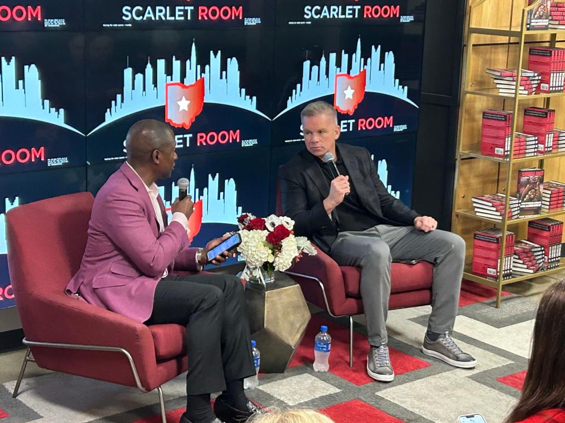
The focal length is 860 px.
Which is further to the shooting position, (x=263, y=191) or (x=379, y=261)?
(x=263, y=191)

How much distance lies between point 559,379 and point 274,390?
8.60 feet

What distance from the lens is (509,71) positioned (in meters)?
5.61

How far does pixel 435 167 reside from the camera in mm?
6156

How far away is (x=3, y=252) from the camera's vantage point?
177 inches

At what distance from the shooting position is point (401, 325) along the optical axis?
531 cm

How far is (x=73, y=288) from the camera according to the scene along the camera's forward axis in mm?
3908

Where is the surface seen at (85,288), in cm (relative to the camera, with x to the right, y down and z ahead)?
(-89, 35, 385)

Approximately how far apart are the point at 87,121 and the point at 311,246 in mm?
1371

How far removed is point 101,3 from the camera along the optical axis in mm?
4484

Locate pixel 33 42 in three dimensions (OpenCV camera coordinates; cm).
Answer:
(-125, -85, 430)

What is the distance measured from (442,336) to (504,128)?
5.34 ft

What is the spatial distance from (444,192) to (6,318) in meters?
3.12

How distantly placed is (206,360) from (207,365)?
0.8 inches

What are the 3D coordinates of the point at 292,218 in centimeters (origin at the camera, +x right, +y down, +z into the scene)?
(5, 4, 466)

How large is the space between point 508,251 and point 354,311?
5.75ft

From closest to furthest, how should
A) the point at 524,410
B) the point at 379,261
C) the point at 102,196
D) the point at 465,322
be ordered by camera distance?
the point at 524,410 < the point at 102,196 < the point at 379,261 < the point at 465,322

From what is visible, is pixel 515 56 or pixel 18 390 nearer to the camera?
pixel 18 390

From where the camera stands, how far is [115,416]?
3965 mm

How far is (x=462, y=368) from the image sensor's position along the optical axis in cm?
466

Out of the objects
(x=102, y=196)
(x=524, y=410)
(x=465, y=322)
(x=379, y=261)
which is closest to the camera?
(x=524, y=410)

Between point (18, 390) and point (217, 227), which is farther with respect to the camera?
point (217, 227)

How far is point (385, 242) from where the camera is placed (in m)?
4.69
